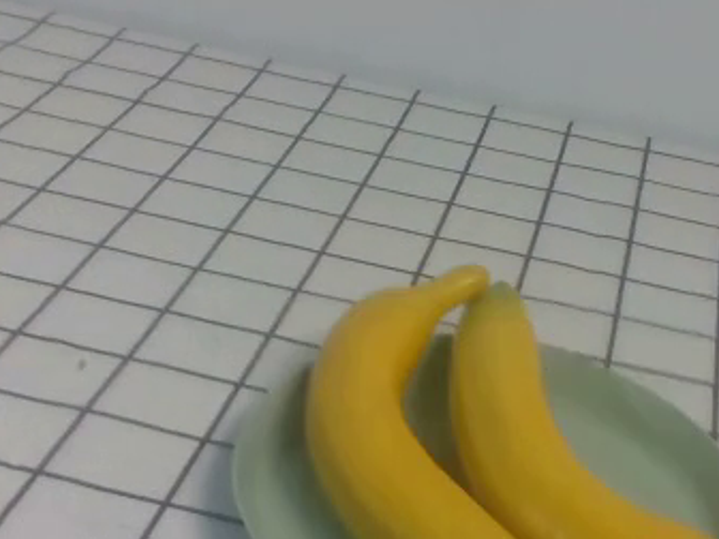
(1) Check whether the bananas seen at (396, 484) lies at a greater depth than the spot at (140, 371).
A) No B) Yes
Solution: A) No
